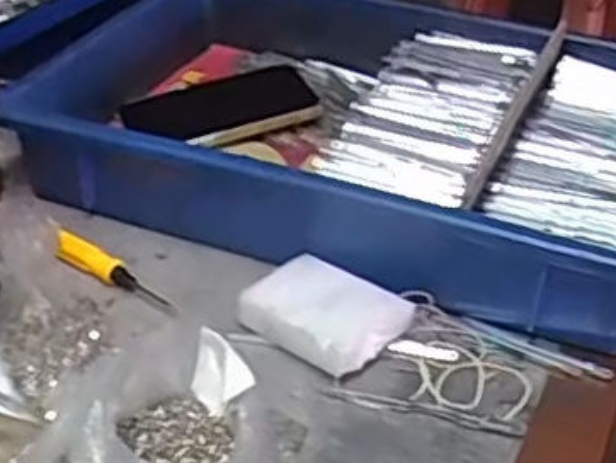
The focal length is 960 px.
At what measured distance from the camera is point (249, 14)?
2.631 ft

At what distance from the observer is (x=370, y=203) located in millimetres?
532

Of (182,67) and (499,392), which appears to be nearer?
(499,392)

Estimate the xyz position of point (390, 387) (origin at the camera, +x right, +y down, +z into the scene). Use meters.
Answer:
(0.045, 0.084, 0.518)

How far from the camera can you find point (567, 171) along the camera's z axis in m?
0.588

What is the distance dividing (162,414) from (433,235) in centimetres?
17.4

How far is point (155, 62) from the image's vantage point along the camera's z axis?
789 millimetres

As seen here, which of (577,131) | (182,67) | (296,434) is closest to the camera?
(296,434)

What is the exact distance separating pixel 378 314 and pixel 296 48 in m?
0.326

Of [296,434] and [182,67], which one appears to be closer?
[296,434]

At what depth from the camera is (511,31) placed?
706mm

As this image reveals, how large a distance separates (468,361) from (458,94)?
0.725 feet

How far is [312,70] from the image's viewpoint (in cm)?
77.8

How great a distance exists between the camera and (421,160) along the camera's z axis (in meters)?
0.618

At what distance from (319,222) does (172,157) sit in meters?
0.094

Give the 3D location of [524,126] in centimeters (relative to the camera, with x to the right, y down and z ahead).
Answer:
(14.3, -6.9, 63.5)

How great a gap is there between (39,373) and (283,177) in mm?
169

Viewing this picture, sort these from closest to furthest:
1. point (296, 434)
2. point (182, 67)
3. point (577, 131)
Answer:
point (296, 434) → point (577, 131) → point (182, 67)

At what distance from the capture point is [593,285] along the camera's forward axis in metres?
0.505

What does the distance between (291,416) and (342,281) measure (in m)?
0.091

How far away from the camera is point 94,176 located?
2.005 feet

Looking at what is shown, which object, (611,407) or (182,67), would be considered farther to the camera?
(182,67)

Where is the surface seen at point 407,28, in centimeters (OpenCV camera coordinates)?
(7.6, -15.4, 73.6)
